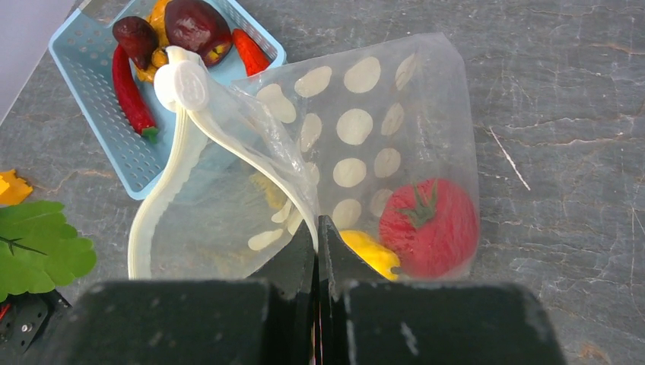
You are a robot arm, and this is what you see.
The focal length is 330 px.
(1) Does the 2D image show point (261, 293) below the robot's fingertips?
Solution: yes
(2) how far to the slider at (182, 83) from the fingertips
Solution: 0.078 m
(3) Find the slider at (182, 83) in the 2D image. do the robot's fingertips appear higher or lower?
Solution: lower
